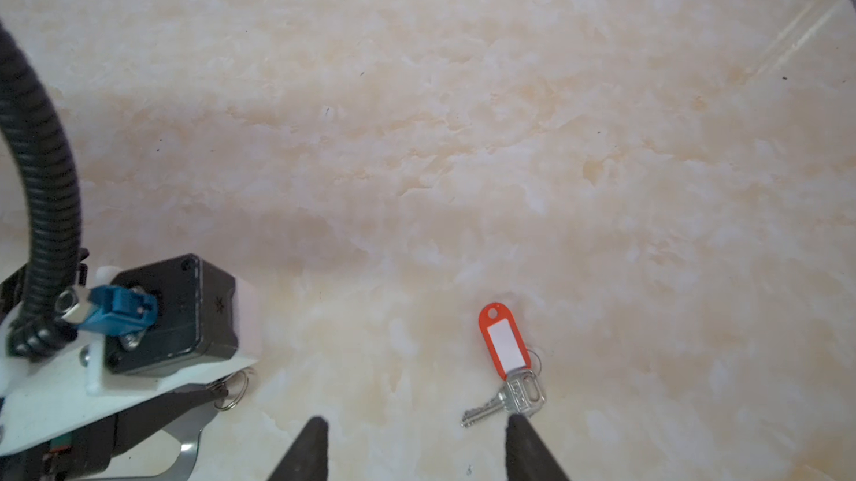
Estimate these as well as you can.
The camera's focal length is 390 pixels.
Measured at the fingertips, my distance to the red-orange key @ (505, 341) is 162 millimeters.
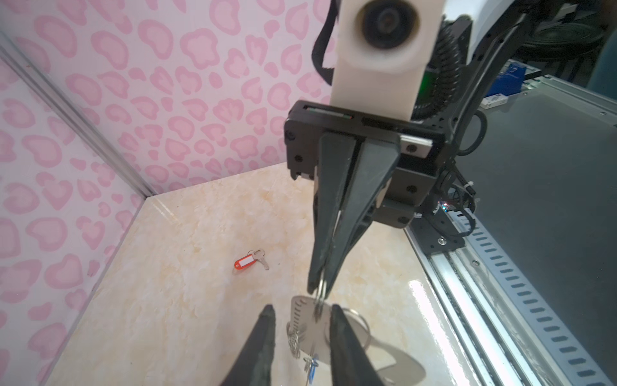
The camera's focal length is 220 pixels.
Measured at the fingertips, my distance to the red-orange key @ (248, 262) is 383 millimeters.
